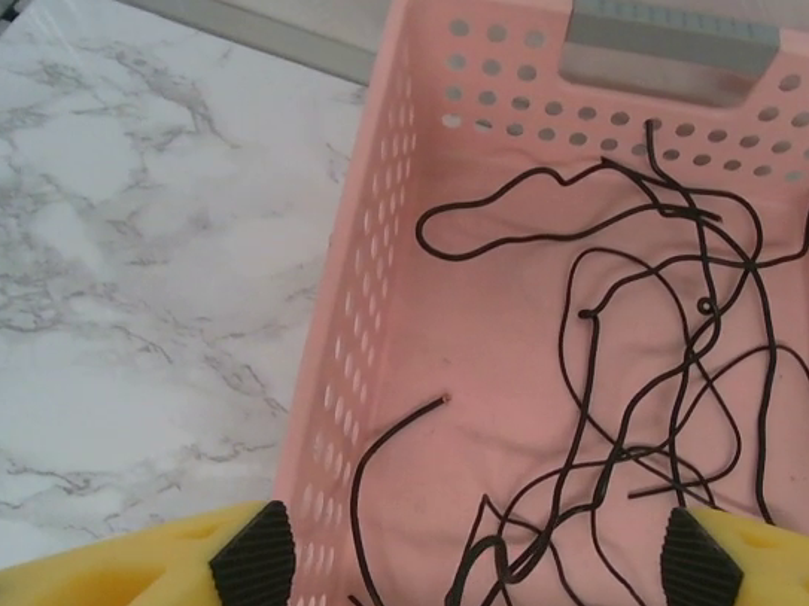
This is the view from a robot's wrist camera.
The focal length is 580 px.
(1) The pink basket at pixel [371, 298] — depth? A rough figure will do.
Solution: 209 mm
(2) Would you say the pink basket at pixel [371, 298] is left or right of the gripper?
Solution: left
